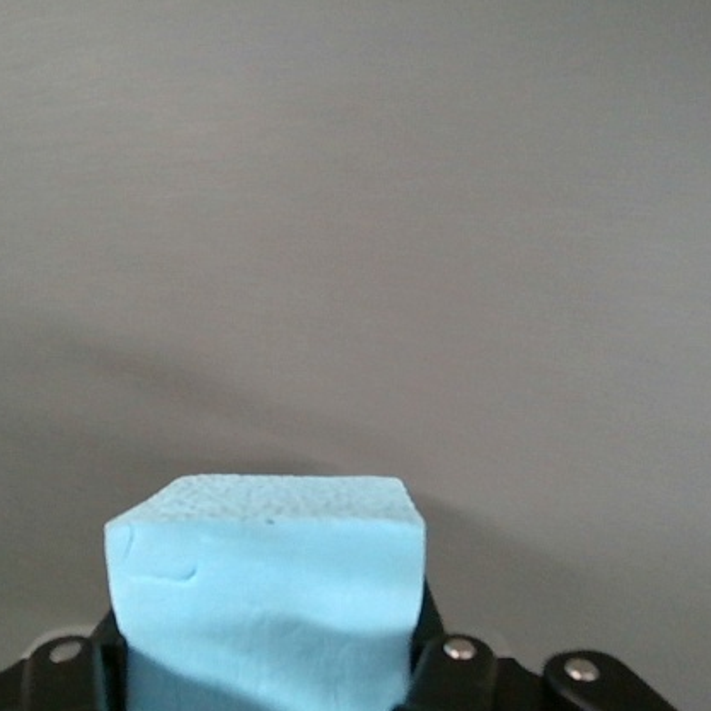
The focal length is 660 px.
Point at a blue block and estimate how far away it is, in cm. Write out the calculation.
Location: (266, 590)
Opposite edges: (118, 624), (413, 624)
Apparent size = 413 - 118 = 295 px
True size ~ 5.4 cm
Distance = focal length * true size / apparent size = 660 * 5.4 / 295 = 12.1 cm
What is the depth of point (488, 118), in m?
0.202
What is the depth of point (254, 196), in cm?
20.8
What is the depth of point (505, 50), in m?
0.200
